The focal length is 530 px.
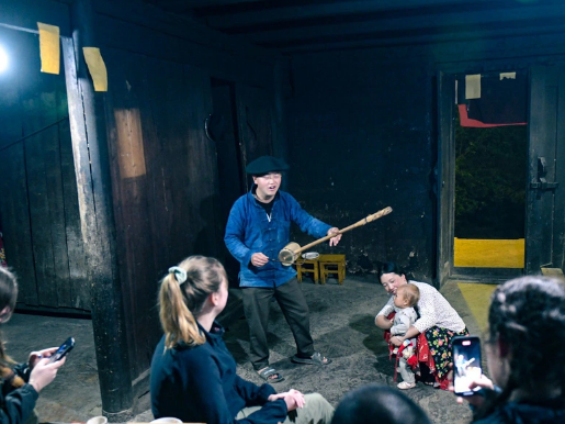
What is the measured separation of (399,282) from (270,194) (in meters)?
1.52

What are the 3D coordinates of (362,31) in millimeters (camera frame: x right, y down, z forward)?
(962, -2161, 6460)

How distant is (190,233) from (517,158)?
34.5 ft

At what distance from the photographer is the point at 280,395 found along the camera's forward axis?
9.82ft

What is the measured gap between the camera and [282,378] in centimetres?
517

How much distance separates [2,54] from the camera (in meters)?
6.36

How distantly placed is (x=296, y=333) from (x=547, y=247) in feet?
15.2

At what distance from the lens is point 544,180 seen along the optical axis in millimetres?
7740

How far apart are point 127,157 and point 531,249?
19.9ft

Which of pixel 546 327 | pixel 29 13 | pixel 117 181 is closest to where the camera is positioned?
pixel 546 327

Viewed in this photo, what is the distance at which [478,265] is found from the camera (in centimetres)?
909

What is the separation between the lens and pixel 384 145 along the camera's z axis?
8.19m

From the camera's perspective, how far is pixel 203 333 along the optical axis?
2.74m

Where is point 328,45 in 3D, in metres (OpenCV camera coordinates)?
(0.66, -2.37, 7.69)

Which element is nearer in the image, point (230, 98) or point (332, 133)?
point (230, 98)

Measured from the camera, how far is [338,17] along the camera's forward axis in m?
6.03

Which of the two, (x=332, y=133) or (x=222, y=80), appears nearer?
(x=222, y=80)

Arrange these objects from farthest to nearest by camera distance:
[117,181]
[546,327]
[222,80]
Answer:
[222,80], [117,181], [546,327]

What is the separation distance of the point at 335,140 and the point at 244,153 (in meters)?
1.93

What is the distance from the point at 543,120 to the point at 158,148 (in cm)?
555

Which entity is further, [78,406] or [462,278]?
[462,278]

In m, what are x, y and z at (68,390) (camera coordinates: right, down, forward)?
(-2.06, 1.72, 5.07)

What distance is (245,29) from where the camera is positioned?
636cm
